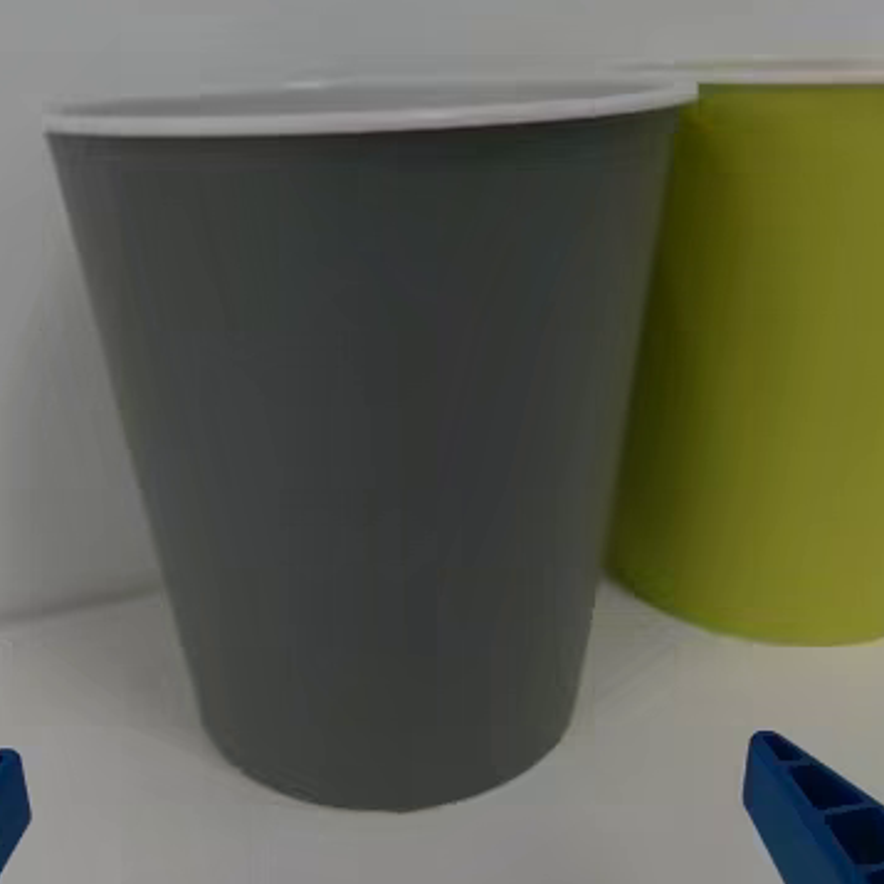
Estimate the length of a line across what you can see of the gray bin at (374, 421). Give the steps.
Actual size: about 29.0 cm
Edges: (368, 94), (380, 805)
Size in the image = sqrt((380 - 368)^2 + (805 - 94)^2) = 711 px
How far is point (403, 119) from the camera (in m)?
0.220
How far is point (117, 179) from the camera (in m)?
0.248
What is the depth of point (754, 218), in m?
0.342
